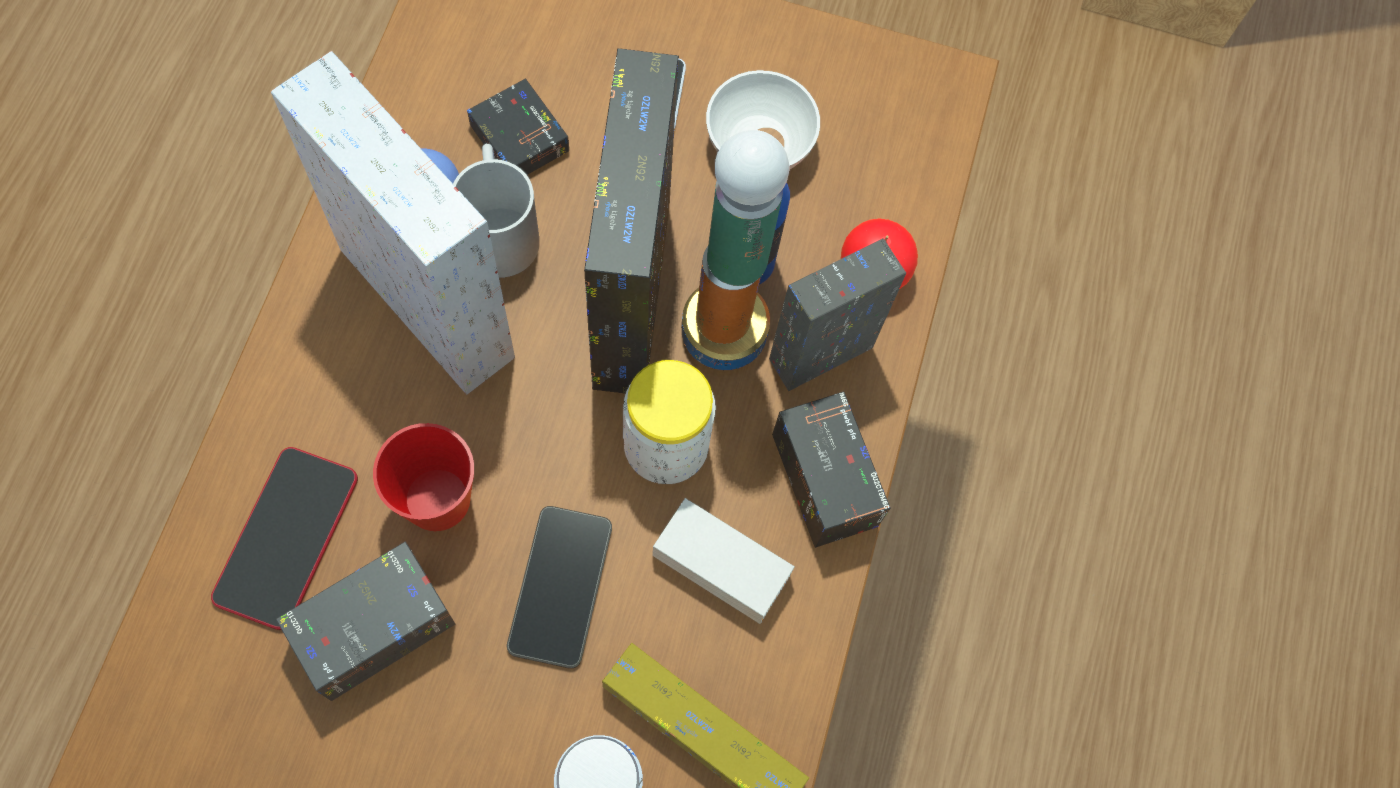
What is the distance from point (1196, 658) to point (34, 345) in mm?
1897

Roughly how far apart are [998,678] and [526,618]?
42.63 inches

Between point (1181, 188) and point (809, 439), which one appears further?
point (1181, 188)

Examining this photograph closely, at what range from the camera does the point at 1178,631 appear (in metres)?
2.155

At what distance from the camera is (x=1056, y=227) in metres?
2.387

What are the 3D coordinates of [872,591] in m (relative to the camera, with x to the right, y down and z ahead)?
(0.268, 0.306, 2.153)

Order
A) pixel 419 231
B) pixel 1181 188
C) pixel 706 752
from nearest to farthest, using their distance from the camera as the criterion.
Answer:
pixel 419 231 < pixel 706 752 < pixel 1181 188

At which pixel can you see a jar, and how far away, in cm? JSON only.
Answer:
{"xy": [668, 421], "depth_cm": 119.5}

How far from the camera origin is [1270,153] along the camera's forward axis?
2459 millimetres

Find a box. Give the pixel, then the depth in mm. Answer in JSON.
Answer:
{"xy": [835, 313], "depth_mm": 1202}

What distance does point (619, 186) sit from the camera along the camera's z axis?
111.1cm

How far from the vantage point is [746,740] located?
3.925 ft

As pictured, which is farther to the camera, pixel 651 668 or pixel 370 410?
pixel 370 410

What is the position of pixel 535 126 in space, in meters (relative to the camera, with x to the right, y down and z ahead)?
(-0.166, -0.270, 1.402)

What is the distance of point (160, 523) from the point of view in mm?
2134

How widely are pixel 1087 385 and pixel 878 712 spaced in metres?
0.649

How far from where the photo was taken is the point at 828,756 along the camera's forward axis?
206.4 centimetres

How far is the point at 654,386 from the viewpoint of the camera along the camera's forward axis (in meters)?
1.206

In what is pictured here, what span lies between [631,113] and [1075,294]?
4.578ft
